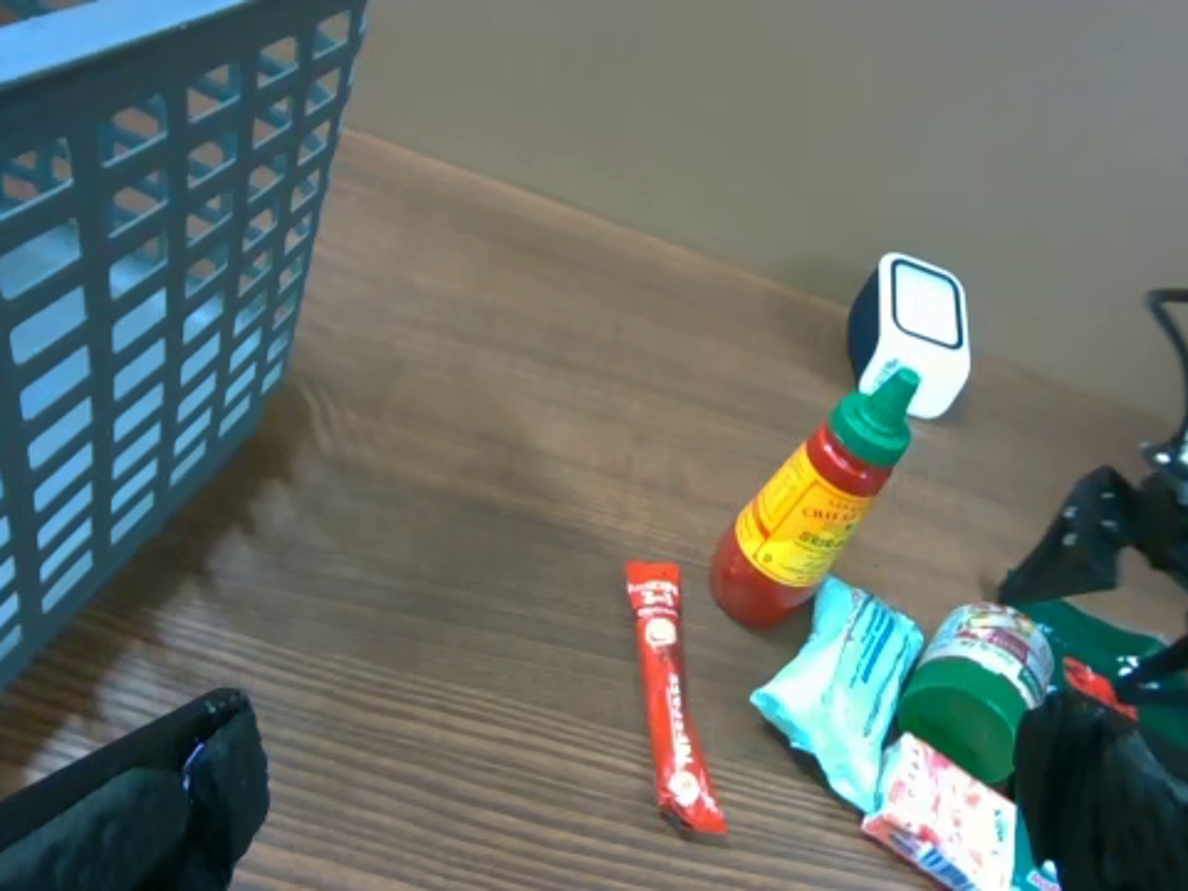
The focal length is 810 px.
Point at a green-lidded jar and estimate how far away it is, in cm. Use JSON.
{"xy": [983, 671], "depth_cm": 44.0}
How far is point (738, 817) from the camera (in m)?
0.398
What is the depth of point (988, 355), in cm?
85.8
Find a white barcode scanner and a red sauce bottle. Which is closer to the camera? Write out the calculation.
White barcode scanner: pixel (907, 318), depth ≈ 69.1 cm
Red sauce bottle: pixel (780, 545), depth ≈ 44.2 cm
Depths: 44.2 < 69.1
Closer to the camera: red sauce bottle
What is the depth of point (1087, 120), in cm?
68.7
